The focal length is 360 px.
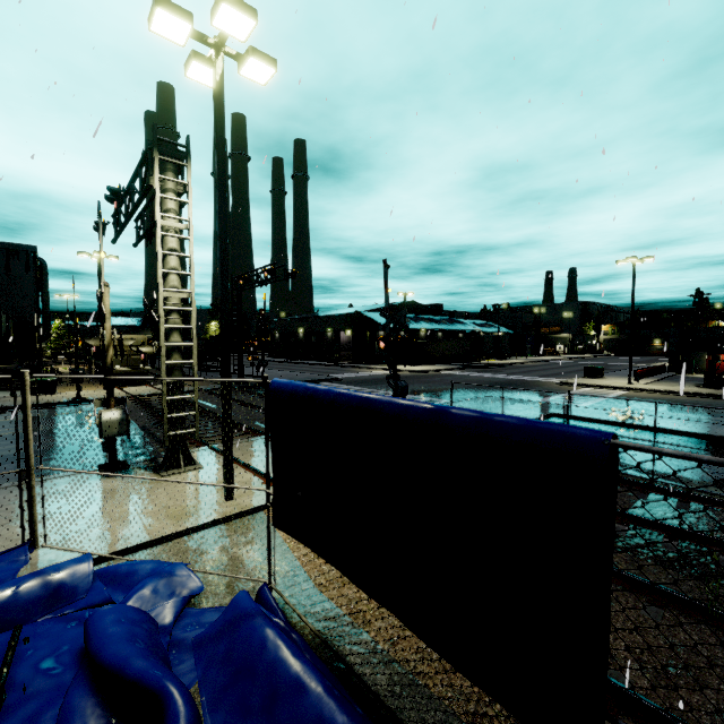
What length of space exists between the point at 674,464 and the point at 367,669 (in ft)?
41.6

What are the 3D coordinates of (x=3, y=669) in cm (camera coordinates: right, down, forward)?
(-372, 319, 377)

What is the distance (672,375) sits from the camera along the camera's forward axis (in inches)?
1462

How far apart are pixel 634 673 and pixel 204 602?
5.33 m

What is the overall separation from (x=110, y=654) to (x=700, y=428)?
19633 mm

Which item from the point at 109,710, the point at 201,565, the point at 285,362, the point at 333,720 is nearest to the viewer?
the point at 333,720

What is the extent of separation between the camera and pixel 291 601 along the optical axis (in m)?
5.19

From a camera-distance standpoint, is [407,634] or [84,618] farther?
[84,618]

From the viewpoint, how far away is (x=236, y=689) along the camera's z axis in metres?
3.68

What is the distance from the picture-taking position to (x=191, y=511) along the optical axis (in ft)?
25.0

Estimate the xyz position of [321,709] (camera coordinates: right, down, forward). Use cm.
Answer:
(-37, 319, 332)

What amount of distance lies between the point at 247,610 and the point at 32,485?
469 cm

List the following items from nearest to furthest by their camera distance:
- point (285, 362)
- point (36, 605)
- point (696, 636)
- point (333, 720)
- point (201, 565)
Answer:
point (333, 720)
point (696, 636)
point (36, 605)
point (201, 565)
point (285, 362)

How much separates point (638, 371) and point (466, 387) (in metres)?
15.9

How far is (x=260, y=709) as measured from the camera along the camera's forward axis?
3.46m

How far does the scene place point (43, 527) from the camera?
634 centimetres

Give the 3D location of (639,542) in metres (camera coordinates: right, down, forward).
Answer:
(4.95, 3.21, 6.45)

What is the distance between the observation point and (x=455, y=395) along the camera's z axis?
1000 inches

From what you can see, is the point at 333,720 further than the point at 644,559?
No

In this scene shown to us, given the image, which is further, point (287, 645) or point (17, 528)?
point (17, 528)

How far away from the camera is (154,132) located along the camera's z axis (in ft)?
29.7

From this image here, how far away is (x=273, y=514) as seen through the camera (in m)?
4.78

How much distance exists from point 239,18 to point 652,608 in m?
11.7
